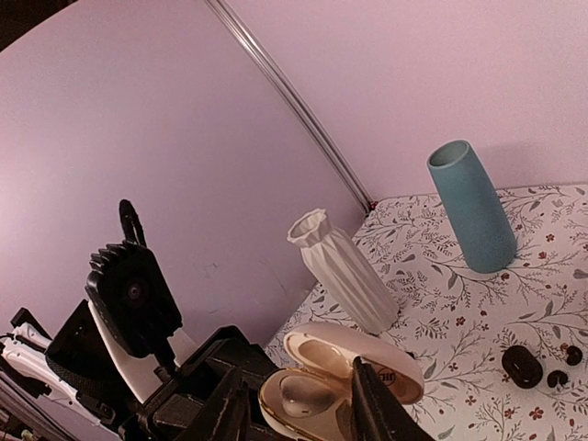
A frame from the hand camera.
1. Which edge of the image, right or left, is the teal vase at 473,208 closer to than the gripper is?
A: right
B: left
A
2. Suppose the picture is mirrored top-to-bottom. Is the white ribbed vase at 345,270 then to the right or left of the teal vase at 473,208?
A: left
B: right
A
